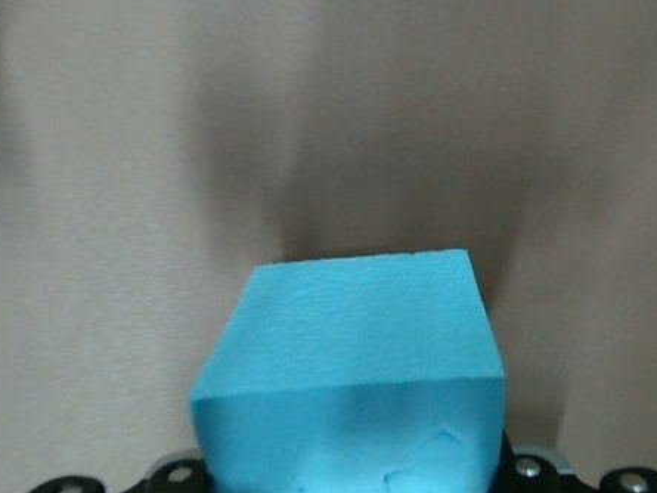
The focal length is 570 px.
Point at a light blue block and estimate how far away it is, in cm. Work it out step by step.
Position in the image: (349, 393)
Edge pixels: (191, 402), (504, 402)
Apparent size = 504 - 191 = 313 px
Actual size: about 5.7 cm
Depth = focal length * actual size / apparent size = 570 * 5.7 / 313 = 10.4 cm
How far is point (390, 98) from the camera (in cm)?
16.3
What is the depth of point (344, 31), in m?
0.155
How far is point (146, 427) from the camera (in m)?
0.182
